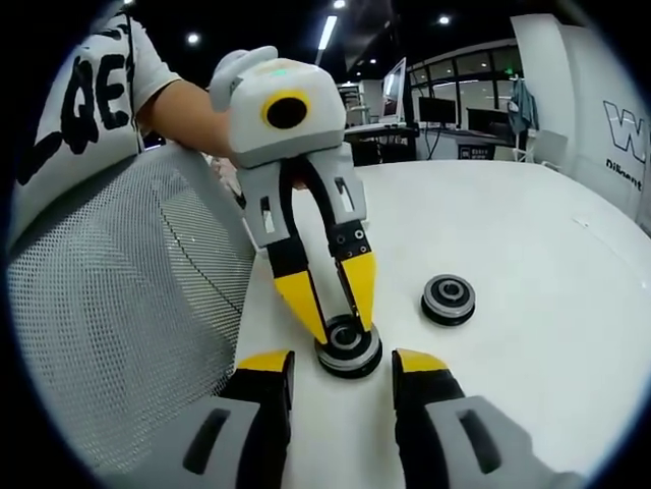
Measured from the camera, the farther of the spot at pixel (x=381, y=245) and the spot at pixel (x=299, y=198) is the spot at pixel (x=299, y=198).
The range from the camera to the spot at pixel (x=492, y=143) is 149.6 cm.
The spot at pixel (x=395, y=337) sits 14.1 cm from the camera.
The camera sees the spot at pixel (x=352, y=435) at a depth of 8.8 cm.
Seen from the camera, the spot at pixel (x=493, y=120) lies at a depth of 192.9 cm.
distance from the spot at pixel (x=395, y=337) to the spot at pixel (x=492, y=143) is roughly 230.2 cm
Relative to the camera, the spot at pixel (x=416, y=181) sits at a depth of 42.5 cm.
